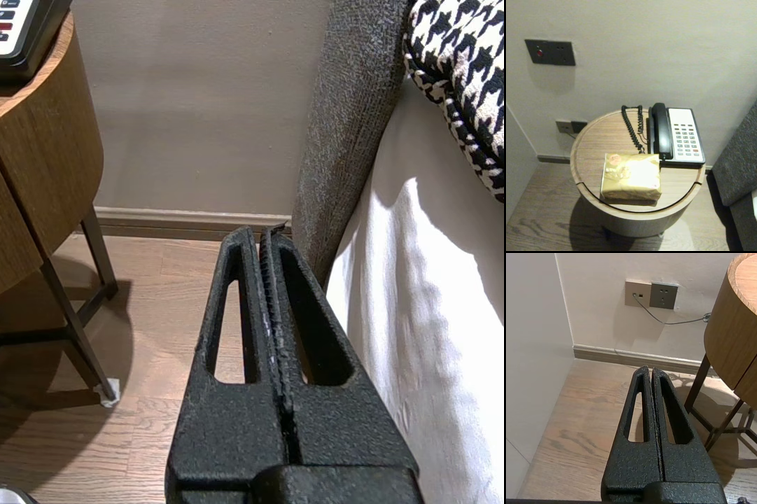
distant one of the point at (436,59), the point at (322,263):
The point at (322,263).
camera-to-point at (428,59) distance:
30.1cm.
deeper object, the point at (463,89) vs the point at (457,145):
The point at (457,145).
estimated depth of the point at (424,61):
30.4cm.
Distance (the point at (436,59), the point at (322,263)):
26.5cm.
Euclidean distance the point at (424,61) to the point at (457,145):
6.0cm.
